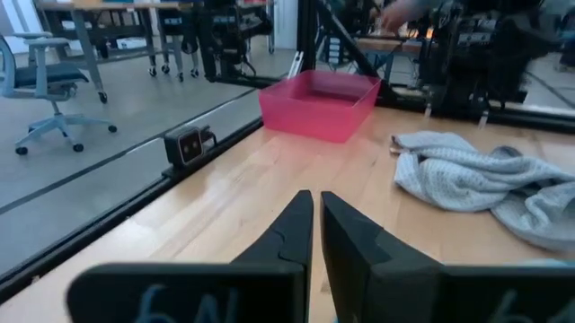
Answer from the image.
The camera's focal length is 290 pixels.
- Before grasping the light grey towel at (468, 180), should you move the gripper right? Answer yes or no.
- yes
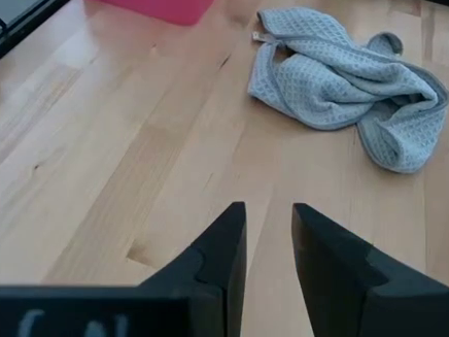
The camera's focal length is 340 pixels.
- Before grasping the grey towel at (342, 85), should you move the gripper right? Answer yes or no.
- yes
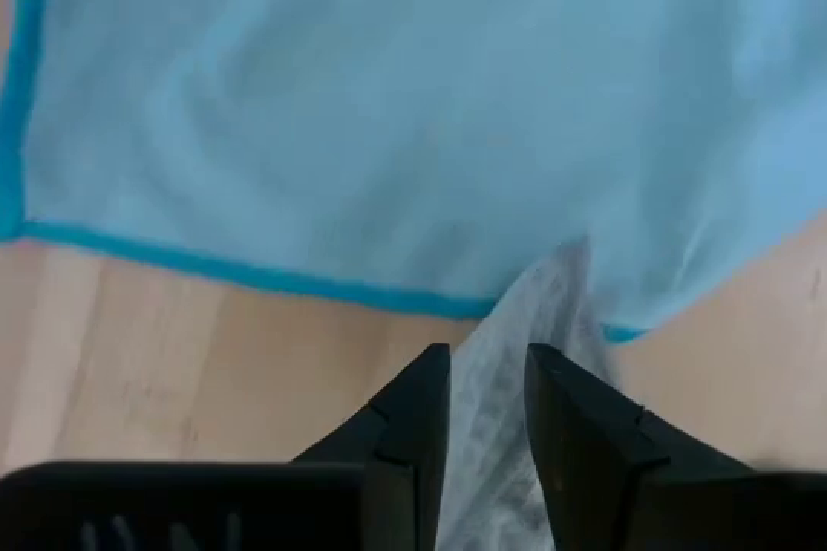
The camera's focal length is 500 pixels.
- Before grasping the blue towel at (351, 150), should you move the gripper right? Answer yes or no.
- no
